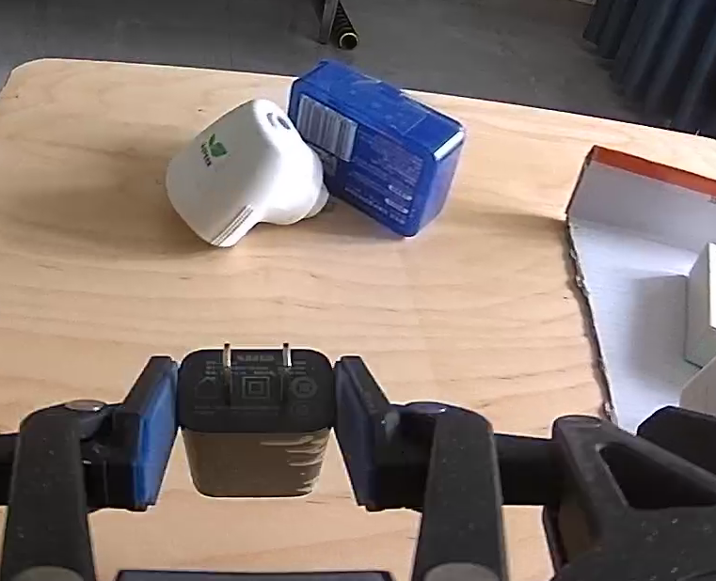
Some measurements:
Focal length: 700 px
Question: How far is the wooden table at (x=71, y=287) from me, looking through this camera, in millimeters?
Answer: about 280 millimeters

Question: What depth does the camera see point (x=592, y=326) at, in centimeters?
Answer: about 33.8 centimeters

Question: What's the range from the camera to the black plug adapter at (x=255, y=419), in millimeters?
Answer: about 133 millimeters

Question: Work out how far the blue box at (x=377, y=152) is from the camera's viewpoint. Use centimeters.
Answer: about 33.1 centimeters

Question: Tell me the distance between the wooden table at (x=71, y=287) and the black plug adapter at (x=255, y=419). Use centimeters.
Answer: about 18.1 centimeters

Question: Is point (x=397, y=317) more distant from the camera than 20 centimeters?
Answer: yes

